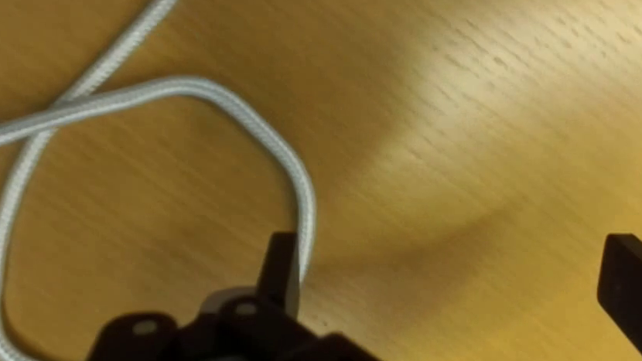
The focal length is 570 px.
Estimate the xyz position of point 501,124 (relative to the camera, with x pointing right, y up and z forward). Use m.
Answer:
(0.065, 0.020, 0.202)

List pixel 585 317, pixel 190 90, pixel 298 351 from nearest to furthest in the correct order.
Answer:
pixel 298 351 → pixel 190 90 → pixel 585 317

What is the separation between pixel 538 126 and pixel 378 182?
0.062 m

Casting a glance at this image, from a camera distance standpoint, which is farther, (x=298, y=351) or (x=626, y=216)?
(x=626, y=216)

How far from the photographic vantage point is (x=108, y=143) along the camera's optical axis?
19.7 cm

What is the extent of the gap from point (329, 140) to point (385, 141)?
0.020 metres

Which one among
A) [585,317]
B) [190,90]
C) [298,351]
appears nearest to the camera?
[298,351]

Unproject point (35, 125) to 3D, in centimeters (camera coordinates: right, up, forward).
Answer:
(-9.3, 1.8, 19.0)

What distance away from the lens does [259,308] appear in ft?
0.382

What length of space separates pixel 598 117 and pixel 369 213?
91 millimetres

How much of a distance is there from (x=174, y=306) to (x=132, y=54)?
0.089 meters

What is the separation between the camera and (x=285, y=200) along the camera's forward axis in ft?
0.665

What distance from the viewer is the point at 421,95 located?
19.9 cm

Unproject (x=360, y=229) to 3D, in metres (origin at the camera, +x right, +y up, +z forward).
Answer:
(0.014, -0.018, 0.205)

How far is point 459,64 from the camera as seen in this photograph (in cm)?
19.8

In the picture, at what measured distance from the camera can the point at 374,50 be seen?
197mm

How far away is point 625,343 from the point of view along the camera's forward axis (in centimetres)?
21.6

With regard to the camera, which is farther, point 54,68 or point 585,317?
point 585,317

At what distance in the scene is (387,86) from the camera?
19.8 centimetres

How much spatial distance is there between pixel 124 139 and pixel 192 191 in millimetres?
29

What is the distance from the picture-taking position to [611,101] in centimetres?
20.2
